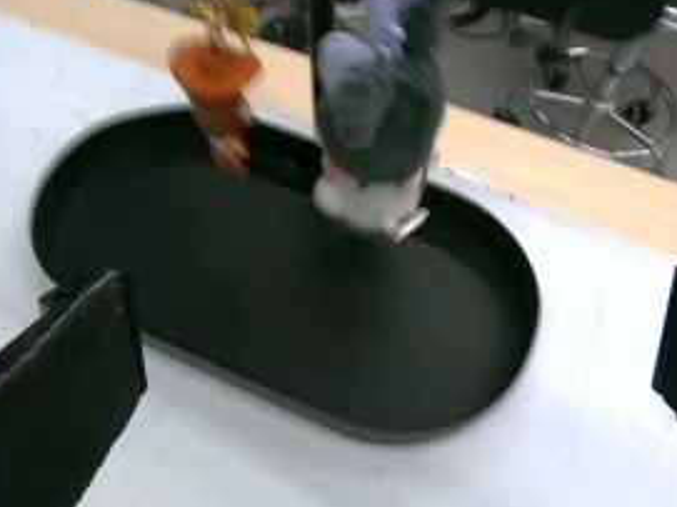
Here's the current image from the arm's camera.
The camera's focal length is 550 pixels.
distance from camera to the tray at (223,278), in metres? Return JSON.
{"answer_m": 0.323}
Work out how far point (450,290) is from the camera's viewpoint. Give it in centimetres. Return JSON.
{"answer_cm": 32.2}
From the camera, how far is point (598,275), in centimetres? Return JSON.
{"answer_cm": 33.3}
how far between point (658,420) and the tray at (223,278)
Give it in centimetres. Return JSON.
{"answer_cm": 25.3}
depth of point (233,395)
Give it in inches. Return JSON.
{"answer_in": 11.3}
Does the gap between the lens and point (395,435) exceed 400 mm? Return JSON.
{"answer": false}
